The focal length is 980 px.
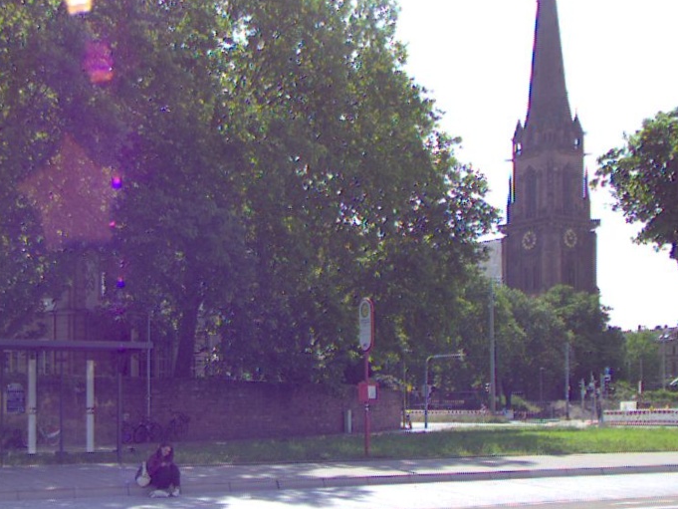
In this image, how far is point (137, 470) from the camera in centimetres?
1670

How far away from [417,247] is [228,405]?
36.1 ft

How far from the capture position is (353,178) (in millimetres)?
36498

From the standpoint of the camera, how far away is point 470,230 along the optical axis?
49241mm

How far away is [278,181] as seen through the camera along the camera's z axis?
117ft

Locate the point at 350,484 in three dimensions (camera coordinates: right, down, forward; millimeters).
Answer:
(206, 3985, 17912)

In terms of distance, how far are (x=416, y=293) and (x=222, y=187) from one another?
1479 cm

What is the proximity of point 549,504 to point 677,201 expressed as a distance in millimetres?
23525

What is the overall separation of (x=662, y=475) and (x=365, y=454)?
5.77 m

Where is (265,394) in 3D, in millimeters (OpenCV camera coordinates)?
(-3177, 5783, 42455)

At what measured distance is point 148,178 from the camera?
31753 mm

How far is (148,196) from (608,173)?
18.0m

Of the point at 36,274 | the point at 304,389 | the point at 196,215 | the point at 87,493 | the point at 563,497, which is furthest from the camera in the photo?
the point at 304,389

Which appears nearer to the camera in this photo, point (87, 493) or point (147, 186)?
point (87, 493)

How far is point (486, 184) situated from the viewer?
4961cm

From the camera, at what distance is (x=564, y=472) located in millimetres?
20885

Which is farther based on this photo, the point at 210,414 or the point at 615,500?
the point at 210,414

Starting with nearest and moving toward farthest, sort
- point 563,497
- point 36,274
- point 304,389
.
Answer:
point 563,497, point 36,274, point 304,389

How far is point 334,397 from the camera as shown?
49.5 meters

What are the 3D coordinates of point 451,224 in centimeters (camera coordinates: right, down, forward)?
(500, -125, 4888)

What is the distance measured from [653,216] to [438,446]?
16.3 metres

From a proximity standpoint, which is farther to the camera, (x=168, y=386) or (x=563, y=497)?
(x=168, y=386)

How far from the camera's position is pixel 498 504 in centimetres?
1523
